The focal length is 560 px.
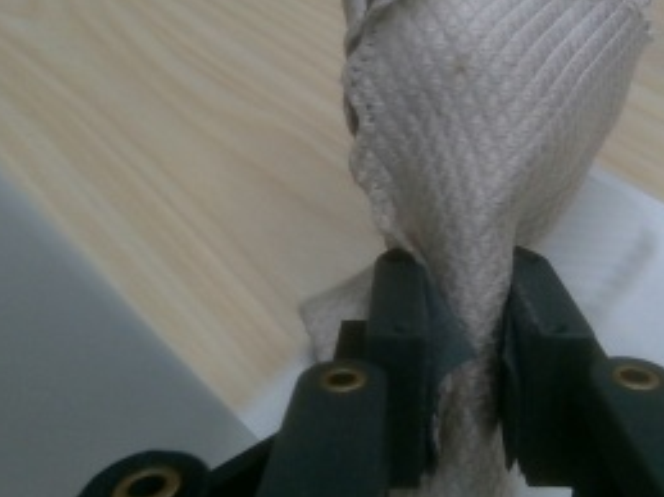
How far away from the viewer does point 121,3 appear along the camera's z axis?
0.855 ft

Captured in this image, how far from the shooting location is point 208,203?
18.1 centimetres

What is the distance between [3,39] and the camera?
255 millimetres

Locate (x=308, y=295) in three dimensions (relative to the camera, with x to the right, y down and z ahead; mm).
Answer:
(-6, 13, 155)

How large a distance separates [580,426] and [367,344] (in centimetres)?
3.0

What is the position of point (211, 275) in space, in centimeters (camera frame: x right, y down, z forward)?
(-3.4, 0.8, 16.5)

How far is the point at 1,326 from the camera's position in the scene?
16.7 centimetres

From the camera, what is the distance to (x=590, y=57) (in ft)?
0.27

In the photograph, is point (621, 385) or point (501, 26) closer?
point (621, 385)

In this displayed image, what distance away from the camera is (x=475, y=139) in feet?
0.28

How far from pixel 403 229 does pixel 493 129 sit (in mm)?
22

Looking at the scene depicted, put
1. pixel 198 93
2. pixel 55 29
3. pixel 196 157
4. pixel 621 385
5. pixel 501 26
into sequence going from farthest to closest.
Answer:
1. pixel 55 29
2. pixel 198 93
3. pixel 196 157
4. pixel 501 26
5. pixel 621 385

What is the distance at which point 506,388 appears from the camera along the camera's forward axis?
3.12 inches

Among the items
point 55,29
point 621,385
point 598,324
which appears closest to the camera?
point 621,385

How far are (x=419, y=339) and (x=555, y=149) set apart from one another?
1.55 inches

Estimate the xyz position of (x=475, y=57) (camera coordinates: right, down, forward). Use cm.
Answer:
(2.2, -2.9, 8.3)

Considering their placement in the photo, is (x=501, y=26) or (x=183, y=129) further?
(x=183, y=129)

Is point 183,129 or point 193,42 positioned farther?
point 193,42

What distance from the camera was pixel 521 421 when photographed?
2.86 inches

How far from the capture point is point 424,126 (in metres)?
0.09

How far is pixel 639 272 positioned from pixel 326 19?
0.16m

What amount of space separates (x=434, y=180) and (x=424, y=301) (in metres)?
0.02

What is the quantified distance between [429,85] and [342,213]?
87 mm
